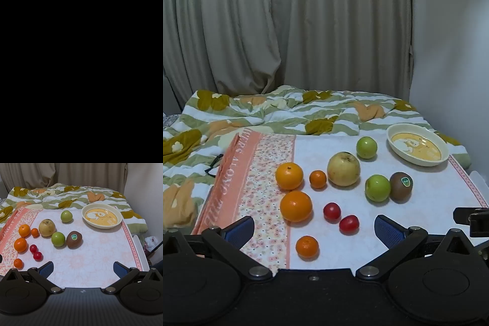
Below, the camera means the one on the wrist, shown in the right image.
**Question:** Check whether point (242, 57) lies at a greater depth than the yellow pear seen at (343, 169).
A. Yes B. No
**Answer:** A. Yes

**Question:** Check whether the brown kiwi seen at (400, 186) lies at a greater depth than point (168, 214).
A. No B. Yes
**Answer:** A. No

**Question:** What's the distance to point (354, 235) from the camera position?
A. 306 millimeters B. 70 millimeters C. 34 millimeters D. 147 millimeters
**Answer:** A. 306 millimeters

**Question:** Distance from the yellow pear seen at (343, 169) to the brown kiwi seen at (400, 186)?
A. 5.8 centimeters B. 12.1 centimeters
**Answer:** B. 12.1 centimeters

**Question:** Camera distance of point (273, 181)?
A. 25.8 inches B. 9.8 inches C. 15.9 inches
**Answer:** C. 15.9 inches

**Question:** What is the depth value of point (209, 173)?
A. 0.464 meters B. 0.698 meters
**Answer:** B. 0.698 meters

